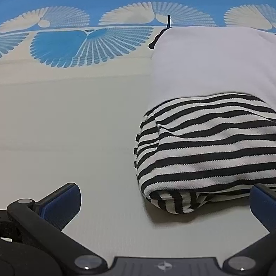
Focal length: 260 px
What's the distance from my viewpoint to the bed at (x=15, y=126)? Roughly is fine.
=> Maybe 368 millimetres.
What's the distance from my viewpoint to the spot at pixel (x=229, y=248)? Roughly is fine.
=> Maybe 238 millimetres.
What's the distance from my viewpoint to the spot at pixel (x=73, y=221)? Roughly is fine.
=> Maybe 271 millimetres.
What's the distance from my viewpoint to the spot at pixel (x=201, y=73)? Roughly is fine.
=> Maybe 306 millimetres.
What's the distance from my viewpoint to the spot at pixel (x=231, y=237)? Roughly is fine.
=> Maybe 245 millimetres.
